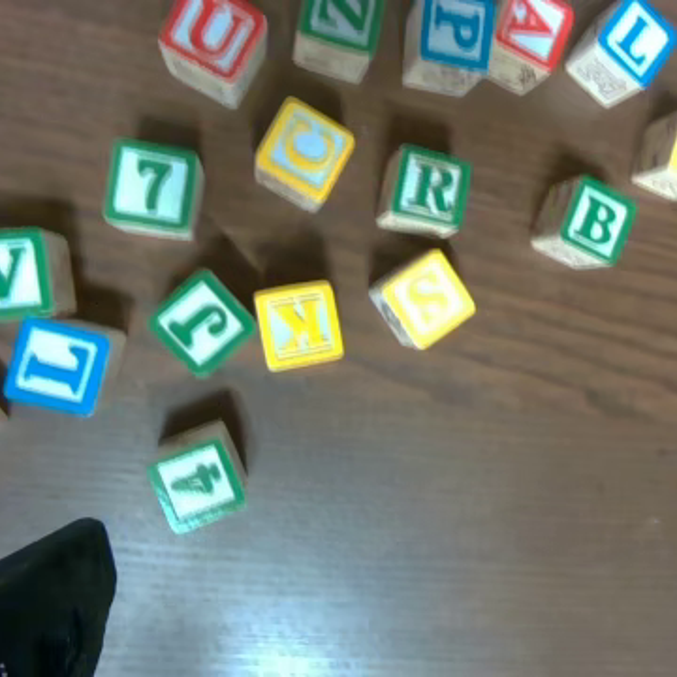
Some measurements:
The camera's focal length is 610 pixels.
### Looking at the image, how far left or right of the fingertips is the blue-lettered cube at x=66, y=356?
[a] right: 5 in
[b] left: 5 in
[b]

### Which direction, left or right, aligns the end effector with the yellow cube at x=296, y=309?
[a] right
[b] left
[b]

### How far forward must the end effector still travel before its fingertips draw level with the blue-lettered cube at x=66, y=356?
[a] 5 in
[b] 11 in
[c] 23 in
[a]

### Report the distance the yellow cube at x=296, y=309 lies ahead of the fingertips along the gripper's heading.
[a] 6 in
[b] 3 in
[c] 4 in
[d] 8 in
[a]

